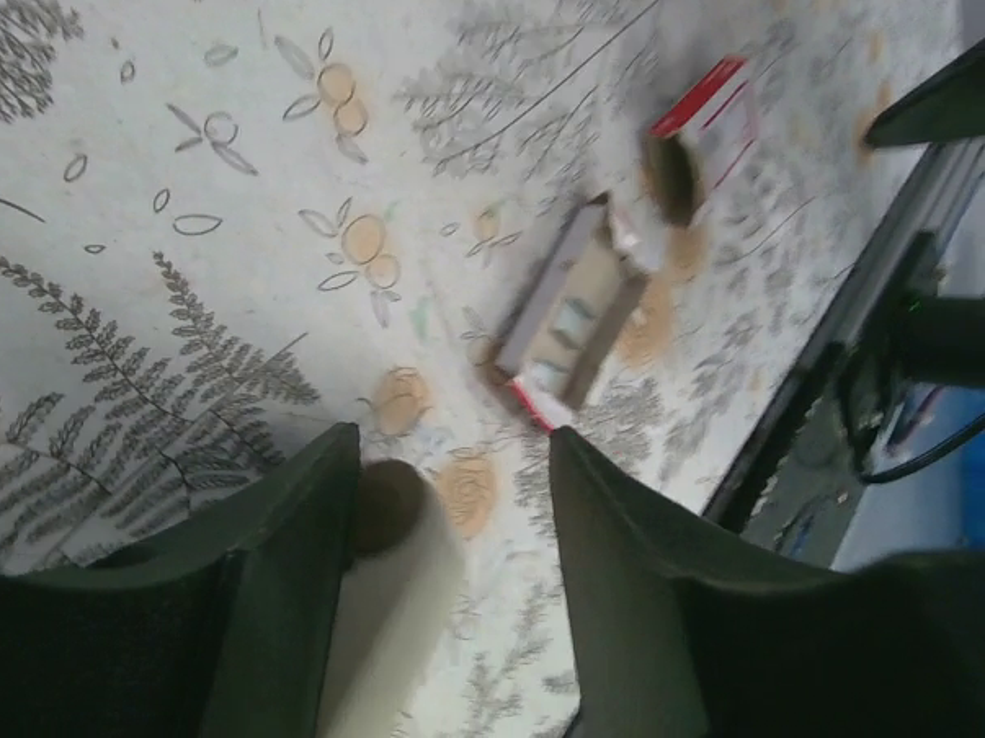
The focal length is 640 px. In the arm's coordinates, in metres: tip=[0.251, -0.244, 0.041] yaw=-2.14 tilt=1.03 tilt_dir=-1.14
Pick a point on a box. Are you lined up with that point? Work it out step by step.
Box: at (696, 142)
Going straight down, the gripper lands at: (383, 419)
Offset right in the image ~ 0.123 m
Offset up in the image ~ 0.090 m
Image right, in the arm's axes = (cos(yaw), sin(yaw)) = (cos(-2.14), sin(-2.14)) = (-0.539, -0.842)
Image up, in the arm's axes = (-sin(yaw), cos(yaw)) = (0.842, -0.539)
Move = offset right * image right + offset up * image up = 0.123 * (-0.539, -0.842) + 0.090 * (0.842, -0.539) = (0.009, -0.152) m
New position = tip + move = (0.251, -0.244) + (0.009, -0.152) = (0.260, -0.396) m
Distance to move = sqrt(0.009**2 + (-0.152)**2) = 0.152 m
Lined up (within 0.02 m)? 0.152 >= 0.02, so no
